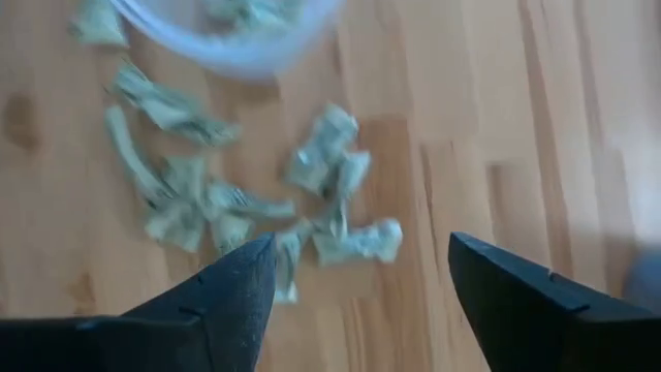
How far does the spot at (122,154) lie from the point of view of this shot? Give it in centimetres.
19.2 centimetres from the camera.

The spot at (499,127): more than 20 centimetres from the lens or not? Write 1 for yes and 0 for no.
1

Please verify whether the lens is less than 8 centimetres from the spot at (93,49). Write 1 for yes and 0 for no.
0

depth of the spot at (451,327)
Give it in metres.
Depth: 0.239 metres.

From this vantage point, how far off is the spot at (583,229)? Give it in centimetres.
It's roughly 25.2 centimetres from the lens.

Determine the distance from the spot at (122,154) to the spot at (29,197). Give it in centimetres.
About 6.4 centimetres apart.

